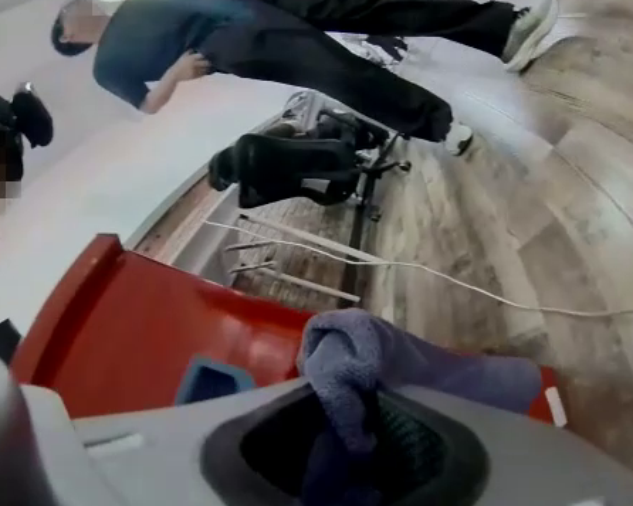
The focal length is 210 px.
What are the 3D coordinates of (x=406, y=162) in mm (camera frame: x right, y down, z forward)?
(507, -538, 1134)

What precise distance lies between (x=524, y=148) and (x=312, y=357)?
2.116 ft

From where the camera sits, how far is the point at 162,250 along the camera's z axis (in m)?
1.28

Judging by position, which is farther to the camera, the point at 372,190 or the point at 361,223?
the point at 361,223

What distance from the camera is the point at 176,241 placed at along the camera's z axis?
134.9 centimetres

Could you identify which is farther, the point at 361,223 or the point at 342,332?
the point at 361,223

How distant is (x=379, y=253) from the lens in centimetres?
118.0

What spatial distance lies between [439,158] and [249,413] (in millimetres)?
1043

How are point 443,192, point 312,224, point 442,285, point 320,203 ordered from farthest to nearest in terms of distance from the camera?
point 312,224 → point 320,203 → point 443,192 → point 442,285

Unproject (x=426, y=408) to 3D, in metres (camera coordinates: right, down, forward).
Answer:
(0.039, 0.057, 0.060)

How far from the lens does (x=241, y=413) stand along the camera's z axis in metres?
0.06

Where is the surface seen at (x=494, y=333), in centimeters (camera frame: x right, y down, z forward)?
(34.5, 15.6, 31.5)

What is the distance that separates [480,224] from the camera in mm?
459

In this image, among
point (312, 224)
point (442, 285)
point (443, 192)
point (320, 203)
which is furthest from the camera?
point (312, 224)

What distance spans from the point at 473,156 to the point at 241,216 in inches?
36.06

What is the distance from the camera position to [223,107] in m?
2.62

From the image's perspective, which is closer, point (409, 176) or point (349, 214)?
point (409, 176)

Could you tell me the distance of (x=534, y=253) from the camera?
0.28 metres

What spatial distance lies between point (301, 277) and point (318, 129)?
0.93 m

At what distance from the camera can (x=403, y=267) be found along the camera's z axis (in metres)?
0.82

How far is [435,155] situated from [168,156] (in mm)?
2085

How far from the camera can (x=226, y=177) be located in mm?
1121

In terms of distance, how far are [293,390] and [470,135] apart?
0.89 meters
